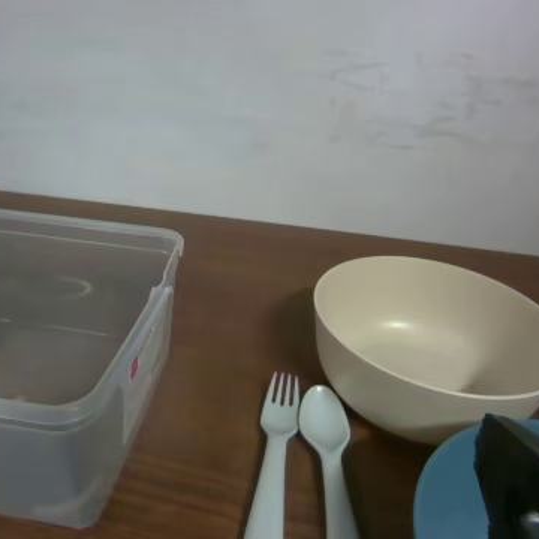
To look directly at the blue bowl near (449, 506), should a person sharing the camera's viewpoint turn right or left?
Answer:
Right
Would taping a card over the right half of the image leave the blue bowl near (449, 506) mostly uncovered?
Answer:
No
To line up the gripper with the fork near (279, 410), which way, right or left, should the fork near (279, 410) be moved in the camera's view?
Answer:
Left
